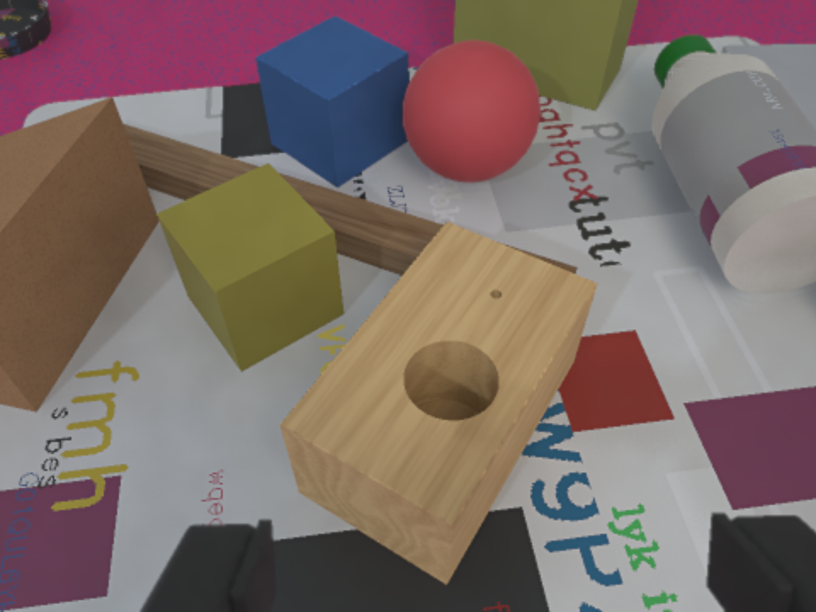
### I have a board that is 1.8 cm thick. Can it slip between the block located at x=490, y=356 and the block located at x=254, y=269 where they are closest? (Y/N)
Y

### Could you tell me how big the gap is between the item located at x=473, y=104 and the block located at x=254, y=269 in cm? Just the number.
7.3

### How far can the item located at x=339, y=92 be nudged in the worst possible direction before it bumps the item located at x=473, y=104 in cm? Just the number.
0.4

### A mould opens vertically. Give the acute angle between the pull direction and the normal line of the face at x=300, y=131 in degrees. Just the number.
90

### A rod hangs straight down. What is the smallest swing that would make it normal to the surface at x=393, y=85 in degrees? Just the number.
90

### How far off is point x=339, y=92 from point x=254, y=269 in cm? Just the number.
11.1

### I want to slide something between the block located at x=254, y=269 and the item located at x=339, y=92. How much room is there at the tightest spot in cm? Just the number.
4.7

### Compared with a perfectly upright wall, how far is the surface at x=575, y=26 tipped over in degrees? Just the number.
0

